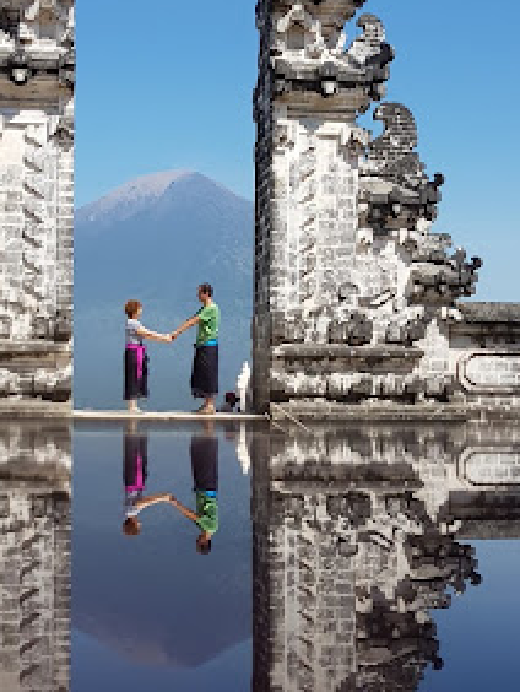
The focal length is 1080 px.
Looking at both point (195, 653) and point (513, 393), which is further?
point (513, 393)

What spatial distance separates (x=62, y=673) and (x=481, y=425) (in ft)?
39.2

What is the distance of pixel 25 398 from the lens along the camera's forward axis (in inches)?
482

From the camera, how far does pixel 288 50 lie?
44.7 feet

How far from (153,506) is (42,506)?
2.34 ft

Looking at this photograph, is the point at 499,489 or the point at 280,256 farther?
the point at 280,256

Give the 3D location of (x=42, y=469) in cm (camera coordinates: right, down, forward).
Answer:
(-139, 80, 682)

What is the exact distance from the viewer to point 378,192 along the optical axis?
13.7 metres

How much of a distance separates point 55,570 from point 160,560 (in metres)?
0.48

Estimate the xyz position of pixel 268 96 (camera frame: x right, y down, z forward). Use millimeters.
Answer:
(88, -3068, 13685)

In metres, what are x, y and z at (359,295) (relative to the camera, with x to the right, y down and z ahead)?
(1.20, -0.60, 13.45)

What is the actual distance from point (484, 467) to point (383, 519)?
10.8 feet

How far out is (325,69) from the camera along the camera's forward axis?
1336 cm

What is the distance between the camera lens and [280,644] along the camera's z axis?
8.81 ft

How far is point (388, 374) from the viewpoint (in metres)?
13.6

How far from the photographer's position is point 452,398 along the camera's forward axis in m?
14.2

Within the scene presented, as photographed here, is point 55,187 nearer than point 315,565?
No

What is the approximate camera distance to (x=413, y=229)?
14109 mm

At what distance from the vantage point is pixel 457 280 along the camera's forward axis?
13.9 m

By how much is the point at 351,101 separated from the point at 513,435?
4501 mm

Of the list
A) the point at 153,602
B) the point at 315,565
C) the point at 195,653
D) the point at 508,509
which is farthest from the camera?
the point at 508,509

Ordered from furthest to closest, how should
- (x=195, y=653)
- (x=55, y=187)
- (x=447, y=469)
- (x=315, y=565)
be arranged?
(x=55, y=187), (x=447, y=469), (x=315, y=565), (x=195, y=653)

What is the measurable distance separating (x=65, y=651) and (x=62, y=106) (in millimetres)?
10989
